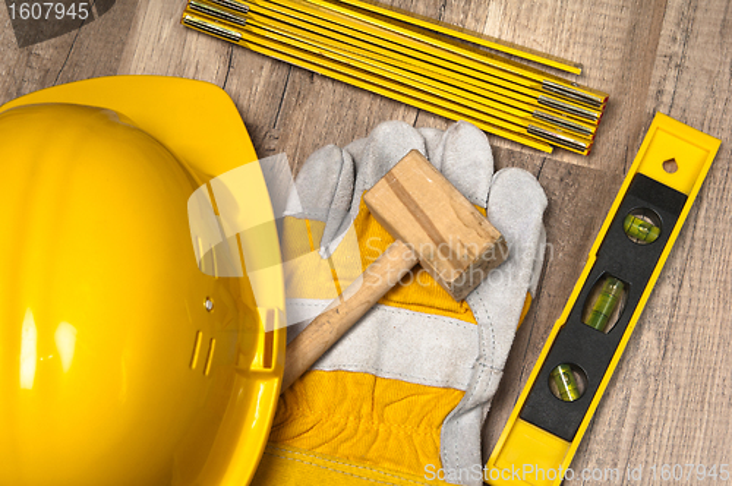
estimated width of the glove finger located at (466, 161) (metres) = 0.031
the wooden mallet grasp width (metres) = 0.068
the wooden mallet handle located at (347, 309) → the wooden mallet located at (417, 239) length (metres) = 0.050
depth reading for the wooden mallet handle (metres) = 0.328
